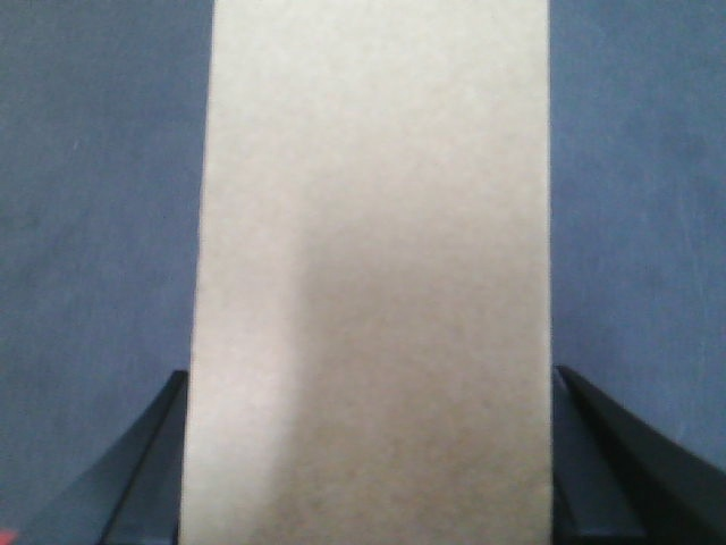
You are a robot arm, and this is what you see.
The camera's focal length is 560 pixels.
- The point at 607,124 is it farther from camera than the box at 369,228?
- Yes
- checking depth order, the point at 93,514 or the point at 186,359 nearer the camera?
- The point at 93,514
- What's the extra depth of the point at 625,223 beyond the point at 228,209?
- 0.285 m
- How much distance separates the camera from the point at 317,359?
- 0.081 m
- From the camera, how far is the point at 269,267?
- 0.083 m
